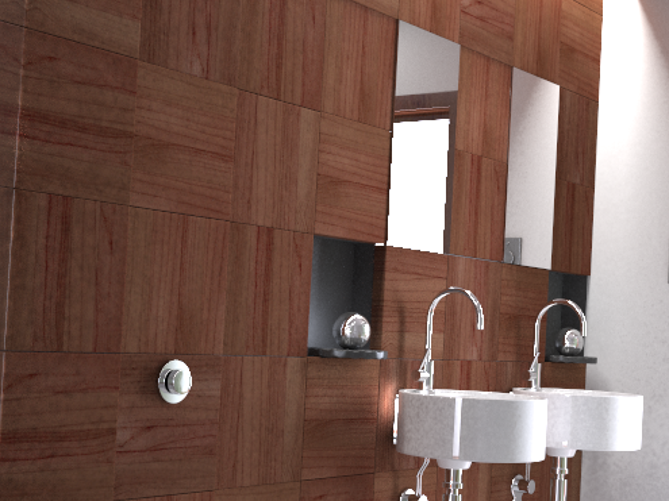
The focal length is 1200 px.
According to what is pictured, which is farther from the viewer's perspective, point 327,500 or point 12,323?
point 12,323

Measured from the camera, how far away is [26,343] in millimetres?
2316

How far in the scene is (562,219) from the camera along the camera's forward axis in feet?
5.31

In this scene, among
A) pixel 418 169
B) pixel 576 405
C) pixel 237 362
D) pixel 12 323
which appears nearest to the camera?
pixel 576 405

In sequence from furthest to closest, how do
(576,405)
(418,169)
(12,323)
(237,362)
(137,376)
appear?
1. (12,323)
2. (137,376)
3. (237,362)
4. (418,169)
5. (576,405)

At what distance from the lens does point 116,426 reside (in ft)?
7.01

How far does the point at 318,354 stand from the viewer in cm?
186

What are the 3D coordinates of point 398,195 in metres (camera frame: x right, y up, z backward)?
(0.10, 0.08, -1.79)

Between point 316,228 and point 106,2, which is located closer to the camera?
point 316,228

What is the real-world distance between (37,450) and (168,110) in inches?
27.3

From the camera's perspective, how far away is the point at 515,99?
1.68 metres

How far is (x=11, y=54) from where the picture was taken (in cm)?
237

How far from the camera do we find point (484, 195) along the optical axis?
1700mm

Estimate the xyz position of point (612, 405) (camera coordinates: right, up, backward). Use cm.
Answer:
(36, -20, -155)

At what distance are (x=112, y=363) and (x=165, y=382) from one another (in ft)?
0.45

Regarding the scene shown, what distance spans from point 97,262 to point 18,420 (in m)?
0.37

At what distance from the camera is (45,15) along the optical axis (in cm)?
236

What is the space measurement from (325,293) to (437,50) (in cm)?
41

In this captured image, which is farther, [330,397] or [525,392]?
[330,397]

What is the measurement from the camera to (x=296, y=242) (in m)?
1.91

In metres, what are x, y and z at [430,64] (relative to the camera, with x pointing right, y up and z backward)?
(0.14, 0.28, -1.78)

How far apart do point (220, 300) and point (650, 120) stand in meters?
0.79

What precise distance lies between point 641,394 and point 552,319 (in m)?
0.16
